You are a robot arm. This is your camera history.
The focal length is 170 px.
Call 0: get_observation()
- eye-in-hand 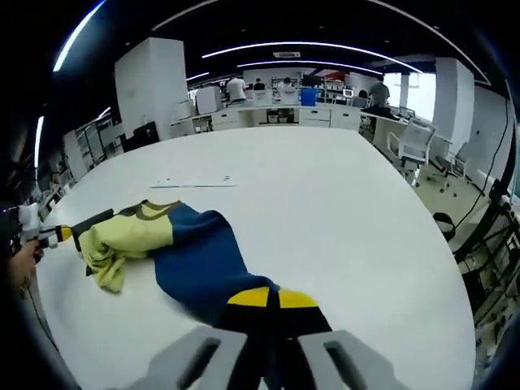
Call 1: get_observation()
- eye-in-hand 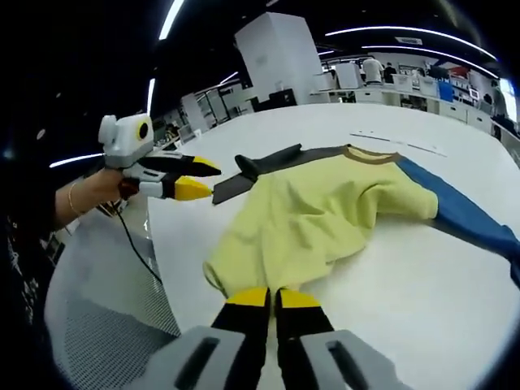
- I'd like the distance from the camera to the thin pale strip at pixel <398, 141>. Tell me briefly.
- About 32.9cm from the camera.
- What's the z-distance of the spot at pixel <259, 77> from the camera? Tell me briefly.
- About 245.8cm.
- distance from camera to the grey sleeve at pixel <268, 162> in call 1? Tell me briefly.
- Looks like 37.4cm.
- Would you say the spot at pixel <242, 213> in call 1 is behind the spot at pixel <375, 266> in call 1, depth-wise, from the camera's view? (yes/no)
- yes
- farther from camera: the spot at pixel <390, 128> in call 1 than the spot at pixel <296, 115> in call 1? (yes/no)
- no
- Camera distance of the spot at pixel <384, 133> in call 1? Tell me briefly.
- Close to 39.0cm.
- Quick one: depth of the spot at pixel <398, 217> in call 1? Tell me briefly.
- 18.0cm from the camera.
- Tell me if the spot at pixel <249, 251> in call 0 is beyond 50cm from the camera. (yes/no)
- no
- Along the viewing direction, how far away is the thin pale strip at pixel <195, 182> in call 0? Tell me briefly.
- Somewhere near 40.9cm.
